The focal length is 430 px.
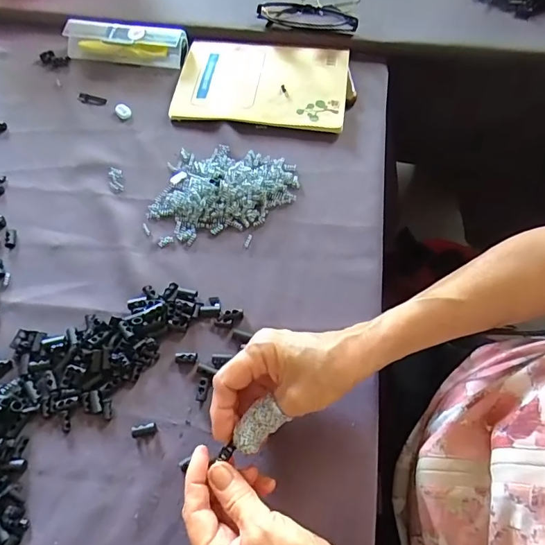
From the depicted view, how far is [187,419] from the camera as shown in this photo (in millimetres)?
365

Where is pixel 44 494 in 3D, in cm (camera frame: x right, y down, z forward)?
(-17.4, 16.9, 34.8)

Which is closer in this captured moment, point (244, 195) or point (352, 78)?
point (244, 195)

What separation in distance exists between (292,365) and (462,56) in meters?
0.47

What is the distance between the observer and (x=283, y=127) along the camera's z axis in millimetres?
493

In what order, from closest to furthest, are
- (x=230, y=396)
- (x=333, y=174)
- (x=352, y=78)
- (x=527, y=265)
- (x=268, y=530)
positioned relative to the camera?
(x=268, y=530), (x=230, y=396), (x=527, y=265), (x=333, y=174), (x=352, y=78)

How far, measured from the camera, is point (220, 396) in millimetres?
305

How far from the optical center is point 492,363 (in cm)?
41.4

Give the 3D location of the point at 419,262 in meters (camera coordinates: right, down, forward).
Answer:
(0.331, -0.025, 0.947)

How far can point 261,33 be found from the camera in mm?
551

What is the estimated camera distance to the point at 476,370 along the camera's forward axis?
417 millimetres

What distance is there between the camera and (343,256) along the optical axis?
1.392 ft

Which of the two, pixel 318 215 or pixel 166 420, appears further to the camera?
pixel 318 215

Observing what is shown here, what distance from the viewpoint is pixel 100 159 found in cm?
48.9

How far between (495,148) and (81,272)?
2.020 ft

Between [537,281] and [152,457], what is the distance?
1.108 feet

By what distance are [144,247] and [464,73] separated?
46.6 cm

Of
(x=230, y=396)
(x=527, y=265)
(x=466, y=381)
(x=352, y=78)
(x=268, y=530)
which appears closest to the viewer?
(x=268, y=530)

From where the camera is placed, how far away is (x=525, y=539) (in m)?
0.27

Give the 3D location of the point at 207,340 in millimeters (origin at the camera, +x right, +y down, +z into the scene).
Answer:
(-57, 59, 389)

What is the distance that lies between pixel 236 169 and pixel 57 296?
0.22 meters

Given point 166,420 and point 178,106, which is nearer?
point 166,420

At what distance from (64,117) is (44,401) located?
0.34 m
